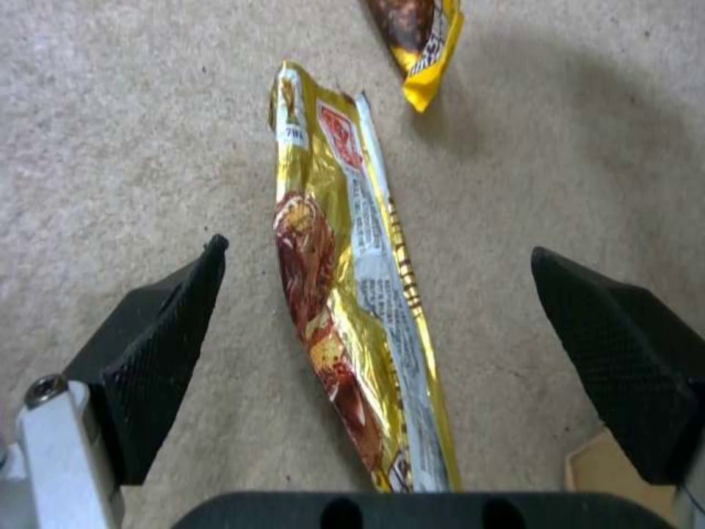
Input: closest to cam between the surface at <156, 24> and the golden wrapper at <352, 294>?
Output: golden wrapper at <352, 294>
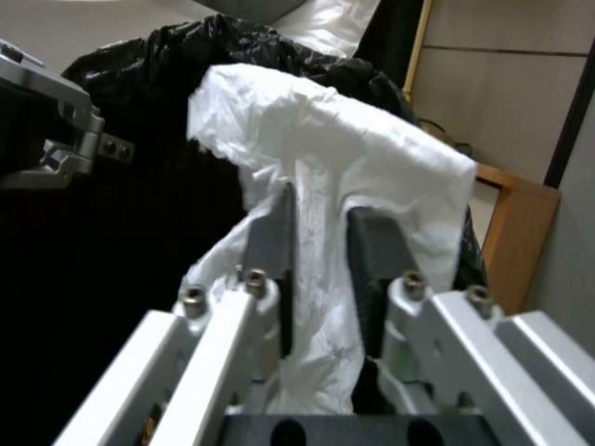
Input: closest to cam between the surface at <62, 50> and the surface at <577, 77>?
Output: surface at <62, 50>
